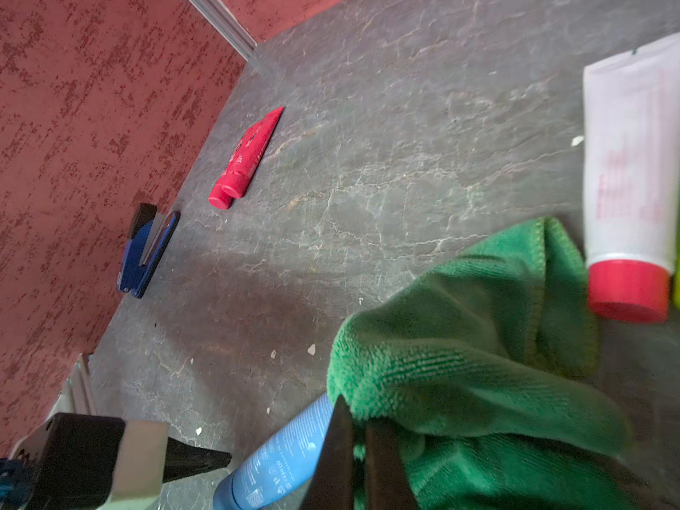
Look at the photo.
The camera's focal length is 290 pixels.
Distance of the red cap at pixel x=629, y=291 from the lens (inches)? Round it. 4in
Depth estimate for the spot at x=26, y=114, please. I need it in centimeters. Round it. 51cm
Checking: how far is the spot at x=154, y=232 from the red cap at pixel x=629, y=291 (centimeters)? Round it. 62cm
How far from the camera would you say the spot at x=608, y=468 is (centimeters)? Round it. 12cm
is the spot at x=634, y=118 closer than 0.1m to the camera no
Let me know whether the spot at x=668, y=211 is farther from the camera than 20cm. no
